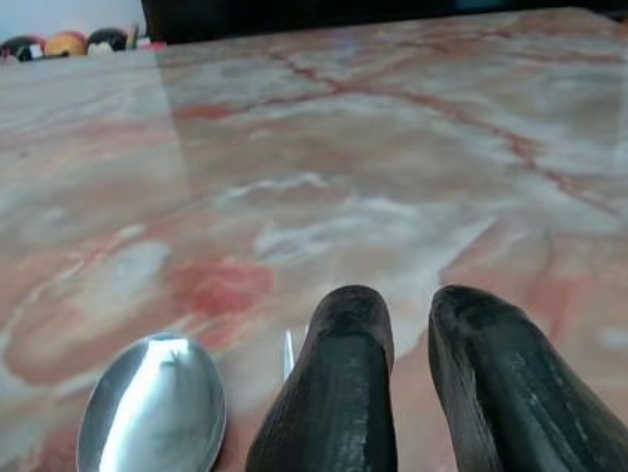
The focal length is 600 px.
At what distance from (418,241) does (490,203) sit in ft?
0.169

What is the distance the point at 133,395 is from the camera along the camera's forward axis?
166 millimetres

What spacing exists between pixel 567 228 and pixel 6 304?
0.813ft

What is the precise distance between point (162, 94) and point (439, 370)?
534 millimetres

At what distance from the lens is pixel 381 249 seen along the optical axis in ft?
0.861

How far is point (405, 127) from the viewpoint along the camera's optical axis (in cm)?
41.0

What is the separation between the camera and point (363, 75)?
551 millimetres

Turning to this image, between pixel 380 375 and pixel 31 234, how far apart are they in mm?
301

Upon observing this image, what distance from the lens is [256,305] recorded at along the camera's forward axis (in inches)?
9.29

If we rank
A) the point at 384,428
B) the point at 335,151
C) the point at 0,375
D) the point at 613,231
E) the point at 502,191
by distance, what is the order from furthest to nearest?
1. the point at 335,151
2. the point at 502,191
3. the point at 613,231
4. the point at 0,375
5. the point at 384,428

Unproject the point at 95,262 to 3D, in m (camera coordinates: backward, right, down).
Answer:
(-0.286, -0.103, 0.013)

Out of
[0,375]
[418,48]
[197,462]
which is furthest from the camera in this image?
[418,48]

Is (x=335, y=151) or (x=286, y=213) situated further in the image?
(x=335, y=151)

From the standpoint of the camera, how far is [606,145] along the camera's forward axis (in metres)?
0.340

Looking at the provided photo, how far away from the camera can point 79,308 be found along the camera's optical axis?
9.91 inches

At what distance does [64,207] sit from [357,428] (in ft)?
1.084

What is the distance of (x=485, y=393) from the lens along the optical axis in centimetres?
6.7

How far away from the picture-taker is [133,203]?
0.345m

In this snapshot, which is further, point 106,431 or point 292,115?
point 292,115

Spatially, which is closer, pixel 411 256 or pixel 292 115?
pixel 411 256

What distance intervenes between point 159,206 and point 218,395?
185 mm

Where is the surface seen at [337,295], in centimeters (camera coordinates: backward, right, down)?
(-10.1, 0.4, 1.0)

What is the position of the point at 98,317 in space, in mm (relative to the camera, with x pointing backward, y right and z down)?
(-243, -87, 33)
